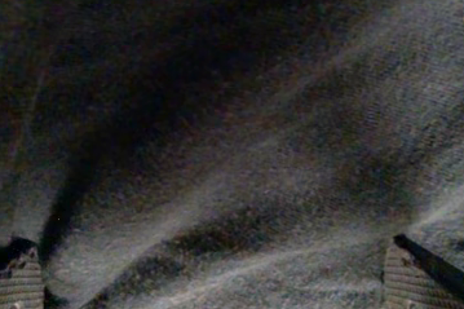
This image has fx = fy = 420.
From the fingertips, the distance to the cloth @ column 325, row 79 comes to two inches.
